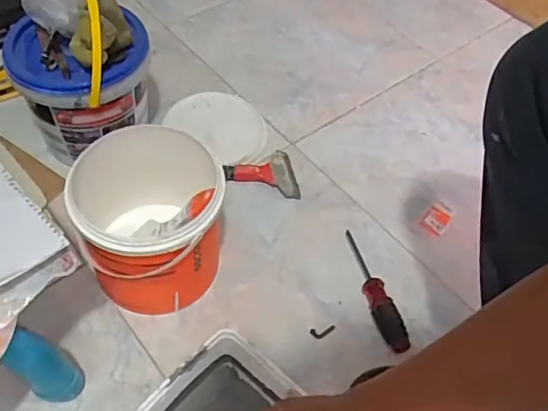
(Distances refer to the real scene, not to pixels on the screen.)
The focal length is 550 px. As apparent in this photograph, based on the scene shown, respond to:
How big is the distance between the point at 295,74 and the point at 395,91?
190 millimetres

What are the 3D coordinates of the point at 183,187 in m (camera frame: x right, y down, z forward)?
(-0.127, -0.025, 0.760)

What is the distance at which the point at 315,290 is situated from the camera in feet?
2.56

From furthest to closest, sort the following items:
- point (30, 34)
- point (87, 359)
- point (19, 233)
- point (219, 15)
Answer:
point (219, 15)
point (30, 34)
point (87, 359)
point (19, 233)

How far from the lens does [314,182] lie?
0.89 meters

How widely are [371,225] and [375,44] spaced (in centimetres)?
46.1

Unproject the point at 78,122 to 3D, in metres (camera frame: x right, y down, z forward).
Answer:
(-0.282, -0.120, 0.777)

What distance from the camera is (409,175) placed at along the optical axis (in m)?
0.91

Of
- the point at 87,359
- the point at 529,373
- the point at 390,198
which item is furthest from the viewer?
the point at 390,198

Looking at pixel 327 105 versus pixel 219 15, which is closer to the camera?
pixel 327 105

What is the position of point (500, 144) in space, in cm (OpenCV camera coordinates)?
(19.6, -5.3, 48.5)

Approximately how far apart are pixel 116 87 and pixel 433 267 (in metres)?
0.52

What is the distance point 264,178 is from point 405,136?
0.897 feet

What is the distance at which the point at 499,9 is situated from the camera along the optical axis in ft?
3.97

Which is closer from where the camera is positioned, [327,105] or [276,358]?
[276,358]

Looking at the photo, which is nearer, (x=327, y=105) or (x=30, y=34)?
(x=30, y=34)

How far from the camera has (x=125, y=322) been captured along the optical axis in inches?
28.65

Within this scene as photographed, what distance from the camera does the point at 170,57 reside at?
1048 millimetres

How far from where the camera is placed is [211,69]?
1027 mm

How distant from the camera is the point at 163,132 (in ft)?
2.24

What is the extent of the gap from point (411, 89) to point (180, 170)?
526 millimetres

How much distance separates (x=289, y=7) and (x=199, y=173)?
562 mm

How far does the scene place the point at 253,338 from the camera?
28.70 inches
